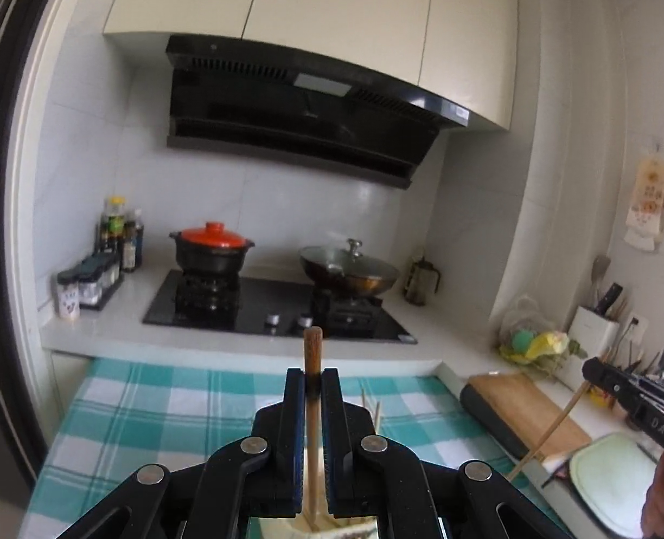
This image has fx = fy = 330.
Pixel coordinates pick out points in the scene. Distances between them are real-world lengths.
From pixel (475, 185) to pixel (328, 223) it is 58cm.
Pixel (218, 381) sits 65cm from the camera.
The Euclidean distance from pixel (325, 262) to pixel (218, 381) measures 46cm.
